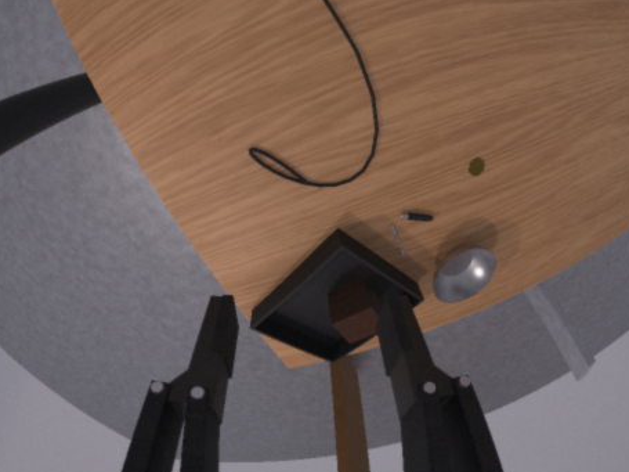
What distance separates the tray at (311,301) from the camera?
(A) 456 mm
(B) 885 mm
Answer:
(A)
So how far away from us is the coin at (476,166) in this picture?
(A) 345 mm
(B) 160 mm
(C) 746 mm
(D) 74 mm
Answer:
(A)
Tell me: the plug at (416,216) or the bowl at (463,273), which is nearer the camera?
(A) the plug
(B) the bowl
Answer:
(A)
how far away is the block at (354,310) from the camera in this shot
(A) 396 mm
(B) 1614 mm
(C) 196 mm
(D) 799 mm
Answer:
(A)
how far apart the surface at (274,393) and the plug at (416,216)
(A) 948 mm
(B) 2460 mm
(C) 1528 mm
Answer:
(B)
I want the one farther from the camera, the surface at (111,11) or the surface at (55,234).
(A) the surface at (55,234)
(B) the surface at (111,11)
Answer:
(A)
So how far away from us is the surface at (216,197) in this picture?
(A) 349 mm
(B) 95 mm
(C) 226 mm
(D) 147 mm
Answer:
(A)
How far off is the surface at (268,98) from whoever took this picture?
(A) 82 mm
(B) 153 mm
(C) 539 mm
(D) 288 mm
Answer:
(D)
